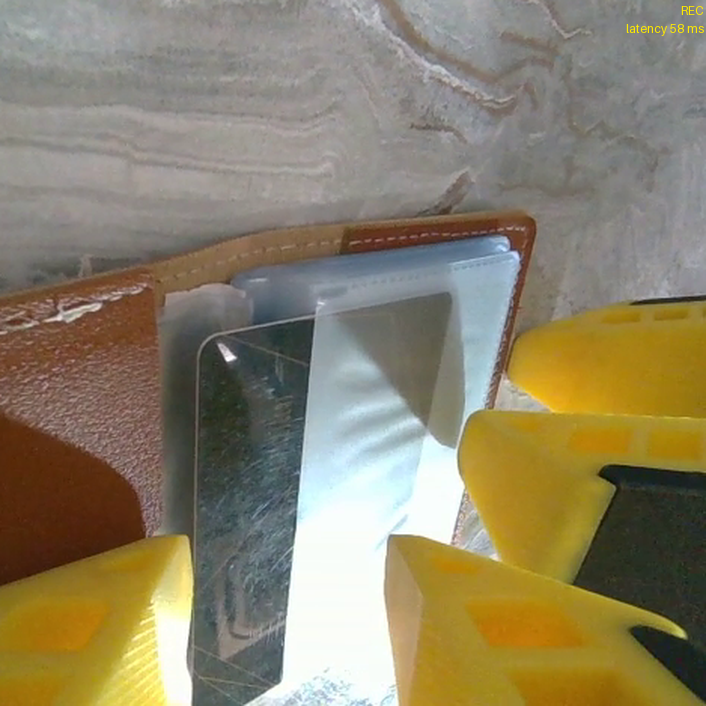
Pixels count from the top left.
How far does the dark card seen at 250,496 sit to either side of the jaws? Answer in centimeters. left by 0.6
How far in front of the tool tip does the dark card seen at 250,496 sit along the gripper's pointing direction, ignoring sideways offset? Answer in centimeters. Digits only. 0.9
